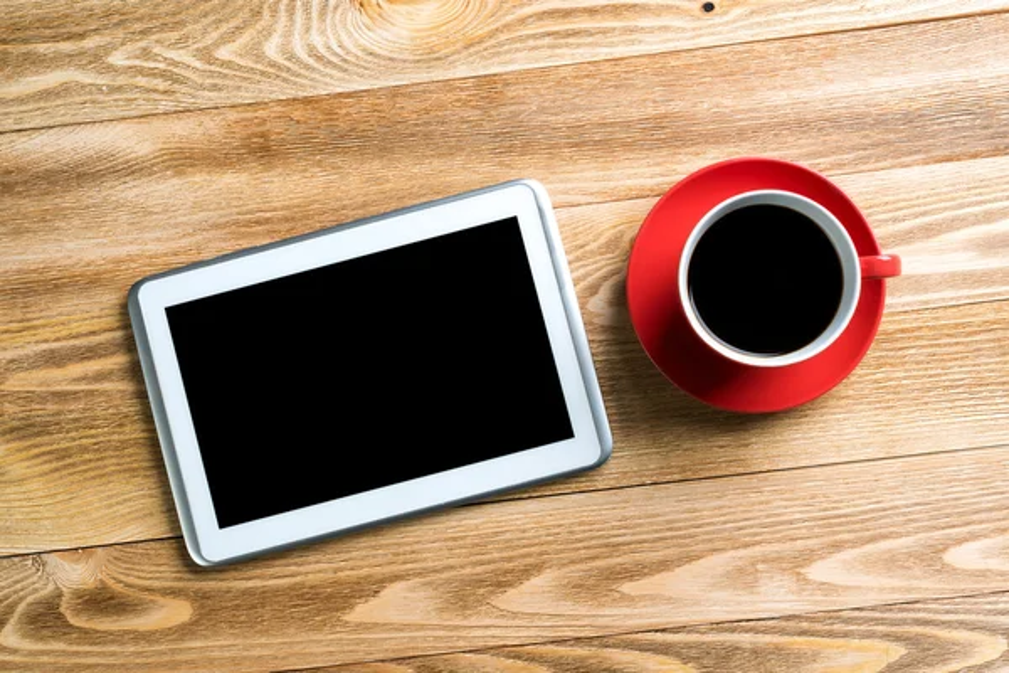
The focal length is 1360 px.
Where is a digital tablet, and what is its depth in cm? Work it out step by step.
Location: (367, 372)
Endpoints: (158, 429), (579, 315)
Span in the image = sqrt((579 - 158)**2 + (429 - 315)**2) = 436 px
Actual span ~ 25.5 cm
Depth = focal length * actual span / span in the image = 1360 * 25.5 / 436 = 79.5 cm
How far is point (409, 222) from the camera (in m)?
0.798
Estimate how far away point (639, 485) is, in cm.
81.0
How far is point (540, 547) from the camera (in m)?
0.813
